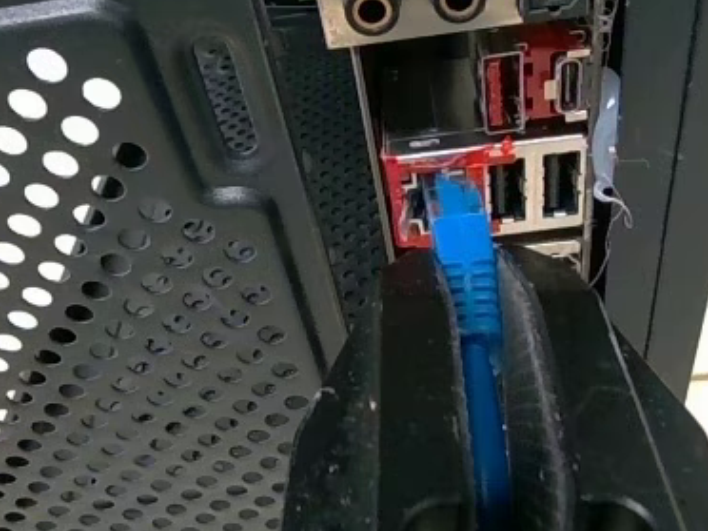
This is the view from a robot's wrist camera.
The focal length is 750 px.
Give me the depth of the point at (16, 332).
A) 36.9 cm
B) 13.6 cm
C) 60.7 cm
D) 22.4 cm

B

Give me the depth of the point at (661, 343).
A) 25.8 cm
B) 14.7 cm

B

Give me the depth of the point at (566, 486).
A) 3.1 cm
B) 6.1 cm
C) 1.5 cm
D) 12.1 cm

B

